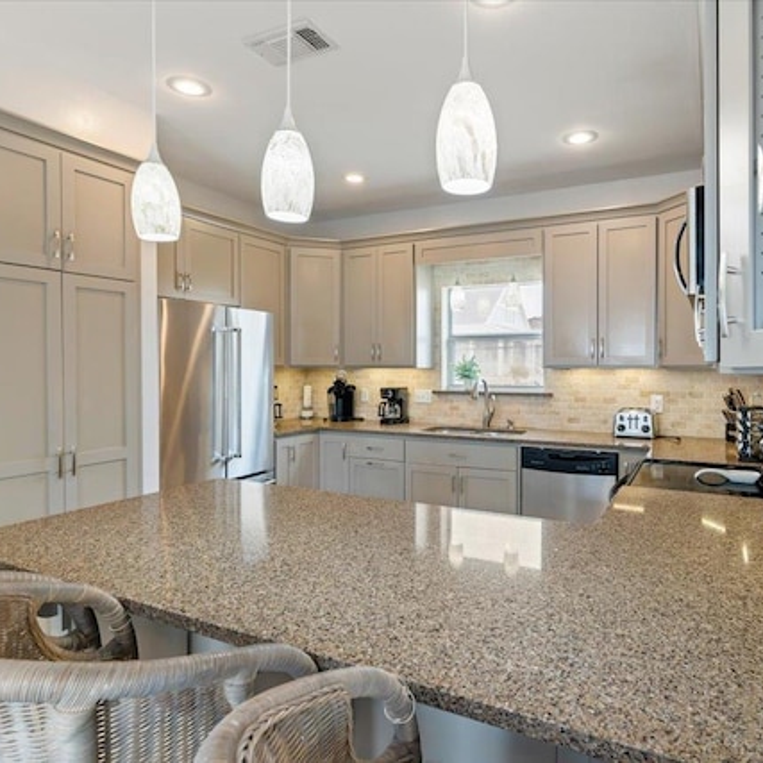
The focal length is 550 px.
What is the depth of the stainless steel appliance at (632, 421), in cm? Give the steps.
Edges: (613, 423), (655, 423)
True span ≈ 28.1 cm
Span in the image = 655 − 613 = 42 px
Depth = focal length × true span ÷ span in the image = 550 × 28.1 ÷ 42 = 368.0 cm
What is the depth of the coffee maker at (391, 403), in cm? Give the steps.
Edges: (393, 386), (393, 424)
True span ≈ 31.0 cm
Span in the image = 424 − 386 = 38 px
Depth = focal length × true span ÷ span in the image = 550 × 31.0 ÷ 38 = 448.7 cm
